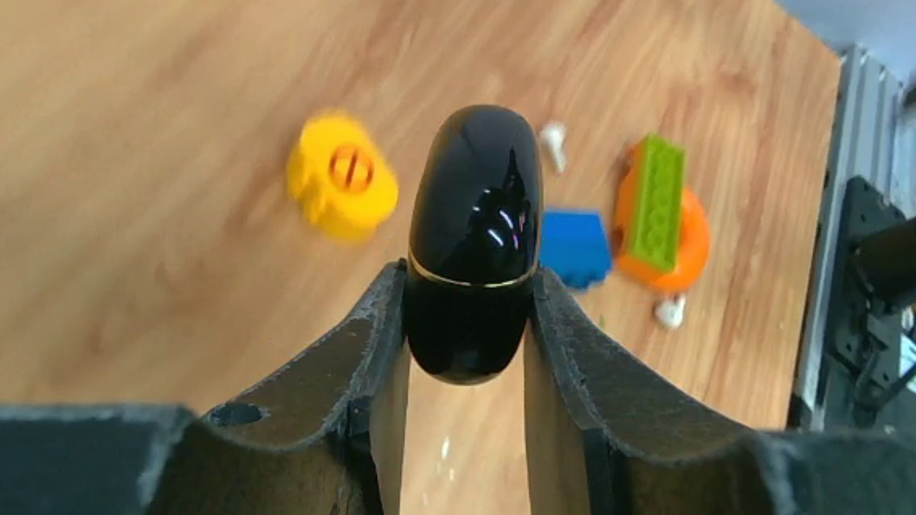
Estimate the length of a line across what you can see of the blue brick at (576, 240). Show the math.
True size ≈ 4.7 cm
Endpoints: (576, 210), (576, 289)
Size in the image = 289 - 210 = 79 px
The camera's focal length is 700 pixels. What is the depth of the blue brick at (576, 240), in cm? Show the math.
Distance = focal length × true size / size in the image = 700 × 4.7 / 79 = 41.6 cm
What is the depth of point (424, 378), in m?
0.365
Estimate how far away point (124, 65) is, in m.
0.360
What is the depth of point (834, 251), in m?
0.576
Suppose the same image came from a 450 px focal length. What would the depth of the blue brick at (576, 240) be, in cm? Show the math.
Distance = focal length × true size / size in the image = 450 × 4.7 / 79 = 26.8 cm
